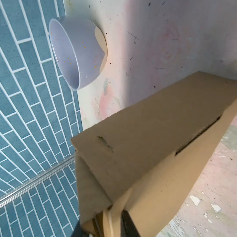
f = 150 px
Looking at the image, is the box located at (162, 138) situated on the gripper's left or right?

Right

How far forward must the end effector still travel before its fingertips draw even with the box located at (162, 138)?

Approximately 22 millimetres

